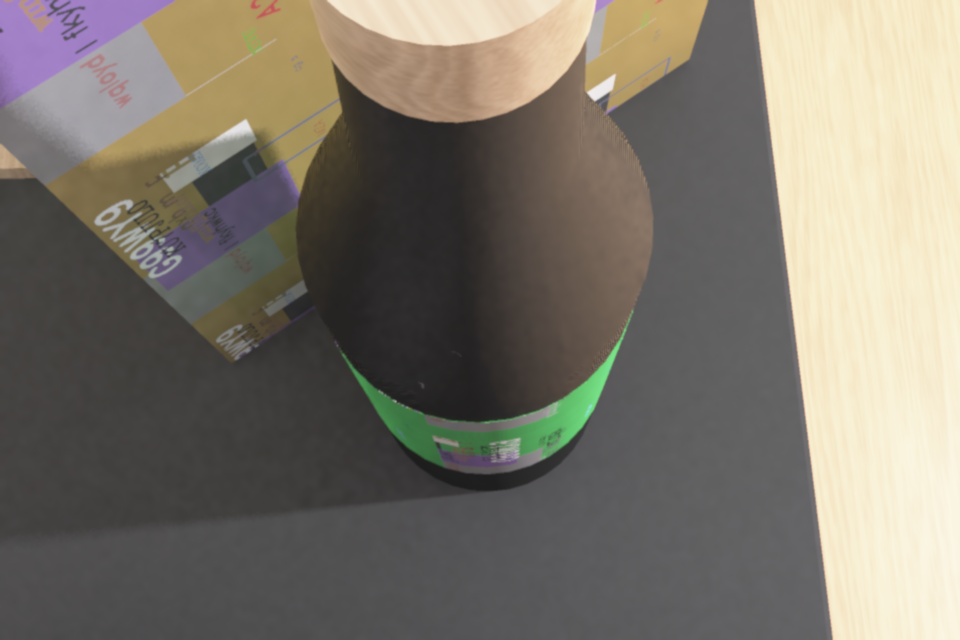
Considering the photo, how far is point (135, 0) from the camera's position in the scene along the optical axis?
0.572 ft

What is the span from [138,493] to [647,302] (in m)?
0.151

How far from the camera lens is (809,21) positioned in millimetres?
1036

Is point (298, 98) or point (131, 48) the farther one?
point (298, 98)

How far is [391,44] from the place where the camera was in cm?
11.0

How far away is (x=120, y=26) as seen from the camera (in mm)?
177

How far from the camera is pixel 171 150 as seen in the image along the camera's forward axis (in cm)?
21.7

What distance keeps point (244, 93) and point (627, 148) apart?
0.231ft

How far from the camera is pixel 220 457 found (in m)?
0.332

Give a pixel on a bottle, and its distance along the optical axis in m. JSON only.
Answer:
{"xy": [473, 229], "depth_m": 0.156}

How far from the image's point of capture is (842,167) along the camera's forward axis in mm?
1003

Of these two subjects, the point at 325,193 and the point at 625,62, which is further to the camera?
the point at 625,62

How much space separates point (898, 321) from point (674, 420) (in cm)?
69.8

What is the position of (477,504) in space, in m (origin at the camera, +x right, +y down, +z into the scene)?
(-0.001, 0.050, 0.327)

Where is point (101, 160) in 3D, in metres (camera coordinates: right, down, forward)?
(-0.065, -0.027, 0.206)

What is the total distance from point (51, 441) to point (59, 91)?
0.176 m

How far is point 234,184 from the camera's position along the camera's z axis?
24.4cm

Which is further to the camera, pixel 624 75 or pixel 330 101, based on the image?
pixel 624 75
